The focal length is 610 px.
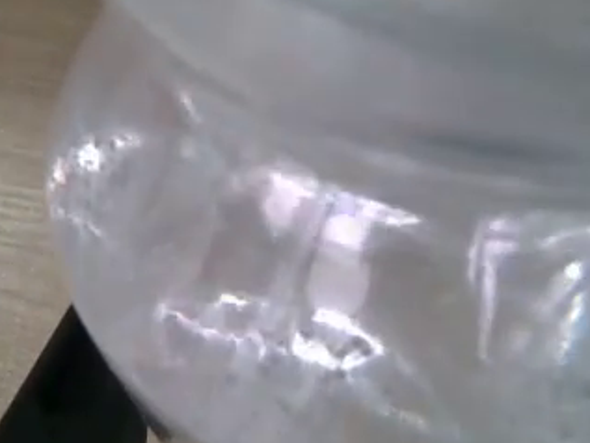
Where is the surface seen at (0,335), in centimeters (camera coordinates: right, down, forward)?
(-10.5, 4.1, 20.6)

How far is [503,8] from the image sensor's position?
0.825 feet

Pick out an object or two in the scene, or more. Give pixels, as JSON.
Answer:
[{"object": "clear bottle", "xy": [402, 296]}]

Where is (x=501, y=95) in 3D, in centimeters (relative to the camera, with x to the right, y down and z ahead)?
(7.5, -4.6, 23.3)

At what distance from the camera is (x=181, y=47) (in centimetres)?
23.3

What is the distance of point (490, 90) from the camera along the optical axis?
234 mm

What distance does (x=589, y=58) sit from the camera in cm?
24.7

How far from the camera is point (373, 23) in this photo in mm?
244

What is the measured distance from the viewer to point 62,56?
24.2 centimetres

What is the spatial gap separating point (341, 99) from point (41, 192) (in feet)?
0.384

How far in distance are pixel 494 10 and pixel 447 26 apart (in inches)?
0.82

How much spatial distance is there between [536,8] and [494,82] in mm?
43

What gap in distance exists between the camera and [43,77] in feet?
0.785

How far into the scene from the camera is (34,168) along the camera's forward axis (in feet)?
0.745

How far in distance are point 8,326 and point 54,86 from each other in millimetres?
96
